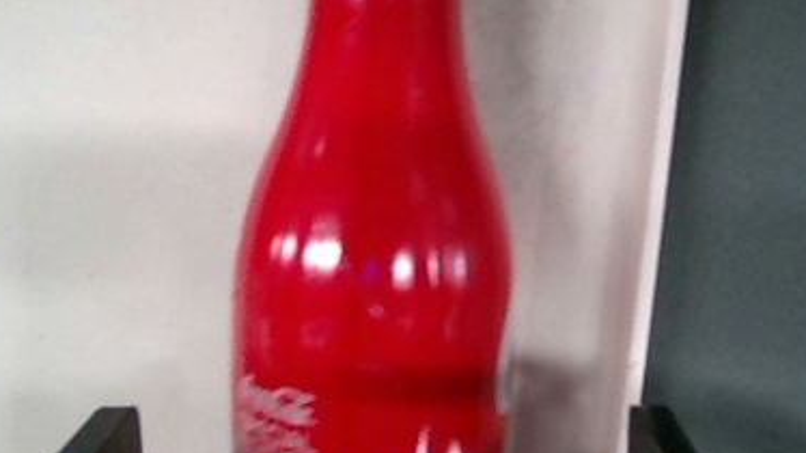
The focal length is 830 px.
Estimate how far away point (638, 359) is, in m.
0.184
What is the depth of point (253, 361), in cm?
15.1
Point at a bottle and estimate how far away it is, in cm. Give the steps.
Position in the image: (371, 264)
Edges: (241, 238), (506, 246)
Apparent size = sqrt((506 - 241)**2 + (246 - 238)**2) = 265 px
Physical size ~ 5.0 cm
Depth = focal length * physical size / apparent size = 830 * 5.0 / 265 = 15.7 cm
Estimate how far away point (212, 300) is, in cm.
20.3
